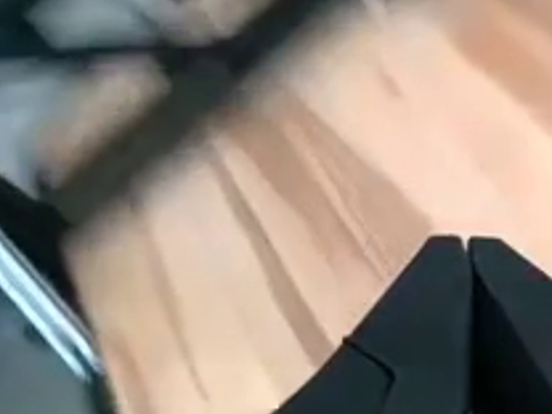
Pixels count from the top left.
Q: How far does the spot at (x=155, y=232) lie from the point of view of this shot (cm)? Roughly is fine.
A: Estimated at 66 cm.
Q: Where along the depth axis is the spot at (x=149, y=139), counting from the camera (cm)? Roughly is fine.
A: I'd say 69 cm.
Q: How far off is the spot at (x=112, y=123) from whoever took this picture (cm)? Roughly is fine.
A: Approximately 73 cm.
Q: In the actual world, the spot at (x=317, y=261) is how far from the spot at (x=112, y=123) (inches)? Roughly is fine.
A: I'd say 10 in.
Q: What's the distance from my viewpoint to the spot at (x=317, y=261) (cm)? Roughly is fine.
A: That's 55 cm.
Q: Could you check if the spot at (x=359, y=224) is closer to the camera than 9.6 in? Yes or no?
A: No
